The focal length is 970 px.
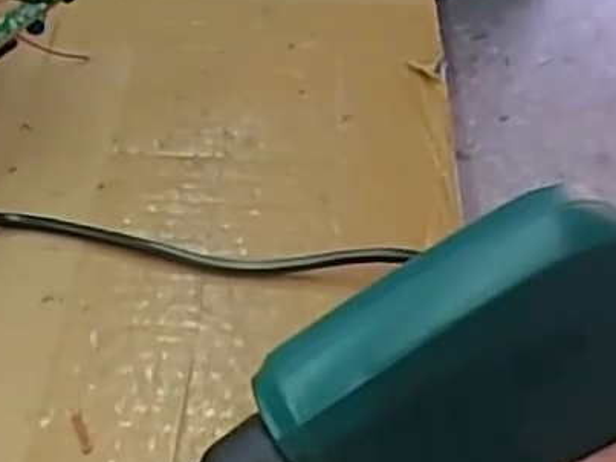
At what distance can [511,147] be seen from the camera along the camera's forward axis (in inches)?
65.11

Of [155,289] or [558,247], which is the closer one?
[558,247]

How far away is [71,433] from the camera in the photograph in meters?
0.285

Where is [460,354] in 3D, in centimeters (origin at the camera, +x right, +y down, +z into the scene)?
(2.9, 2.3, 18.9)

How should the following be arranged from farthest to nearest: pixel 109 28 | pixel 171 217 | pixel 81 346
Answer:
pixel 109 28 > pixel 171 217 > pixel 81 346

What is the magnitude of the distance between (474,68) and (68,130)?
1.526 meters

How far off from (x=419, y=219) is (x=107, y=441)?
0.135m

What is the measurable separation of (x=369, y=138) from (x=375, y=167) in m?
0.016

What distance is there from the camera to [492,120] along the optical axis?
1.720 metres

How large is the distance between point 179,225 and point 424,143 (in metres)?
0.105

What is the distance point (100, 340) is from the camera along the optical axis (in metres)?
0.308

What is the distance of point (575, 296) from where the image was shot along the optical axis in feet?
0.633

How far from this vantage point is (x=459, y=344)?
0.618 feet

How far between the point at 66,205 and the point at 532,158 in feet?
4.546

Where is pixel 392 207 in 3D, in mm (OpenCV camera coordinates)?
(30, -9, 356)

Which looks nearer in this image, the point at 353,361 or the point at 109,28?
the point at 353,361

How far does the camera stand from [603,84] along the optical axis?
5.901 ft

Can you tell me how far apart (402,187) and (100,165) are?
0.115m

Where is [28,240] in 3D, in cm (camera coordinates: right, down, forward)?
(-9.8, 0.3, 33.6)

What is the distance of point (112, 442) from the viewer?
0.930ft

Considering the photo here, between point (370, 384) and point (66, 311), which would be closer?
point (370, 384)

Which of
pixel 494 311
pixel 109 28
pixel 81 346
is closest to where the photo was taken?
pixel 494 311

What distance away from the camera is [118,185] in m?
0.357
